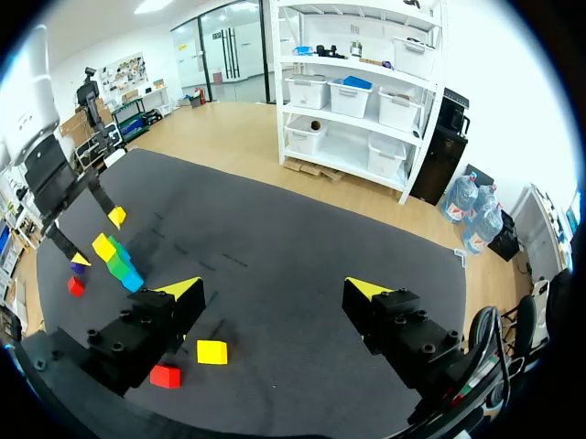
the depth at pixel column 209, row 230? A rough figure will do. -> About 33 cm.
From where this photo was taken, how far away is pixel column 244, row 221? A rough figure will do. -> About 35 cm.
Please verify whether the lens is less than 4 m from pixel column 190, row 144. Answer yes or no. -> Yes.
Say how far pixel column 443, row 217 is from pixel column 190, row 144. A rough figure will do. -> About 294 cm.
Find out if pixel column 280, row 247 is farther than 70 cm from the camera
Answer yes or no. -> No.
